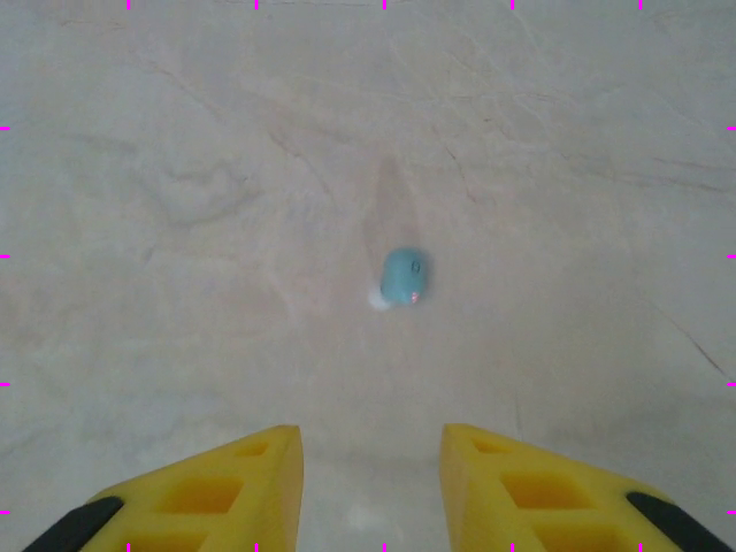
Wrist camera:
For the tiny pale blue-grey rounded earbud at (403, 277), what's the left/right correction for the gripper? right by 1.3 cm
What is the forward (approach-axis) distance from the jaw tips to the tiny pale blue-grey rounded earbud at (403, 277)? 8.6 cm
